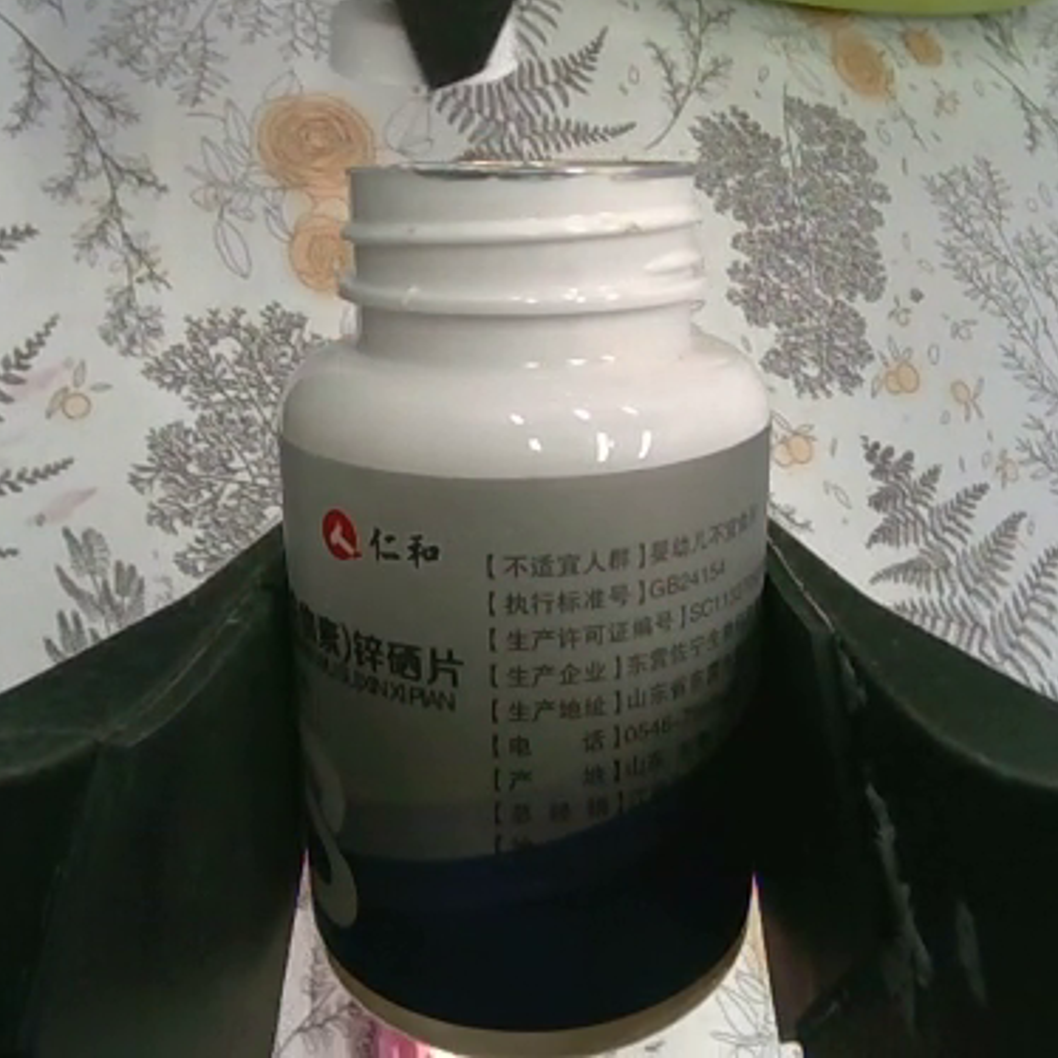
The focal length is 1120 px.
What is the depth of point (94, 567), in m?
0.295
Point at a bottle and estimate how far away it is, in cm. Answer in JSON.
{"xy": [527, 462], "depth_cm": 9.3}
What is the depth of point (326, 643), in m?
0.105
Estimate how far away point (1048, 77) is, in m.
0.507
